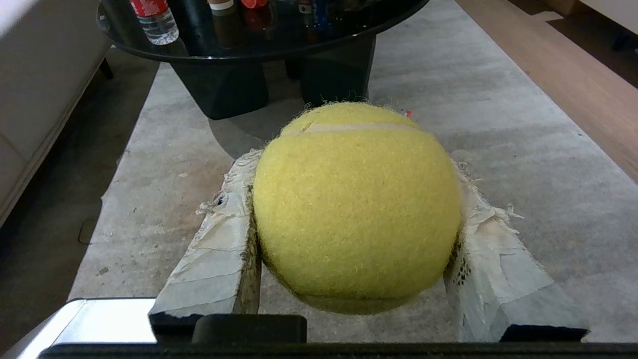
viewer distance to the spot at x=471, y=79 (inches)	48.8
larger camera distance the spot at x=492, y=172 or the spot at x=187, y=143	spot at x=187, y=143
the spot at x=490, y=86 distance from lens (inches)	47.2
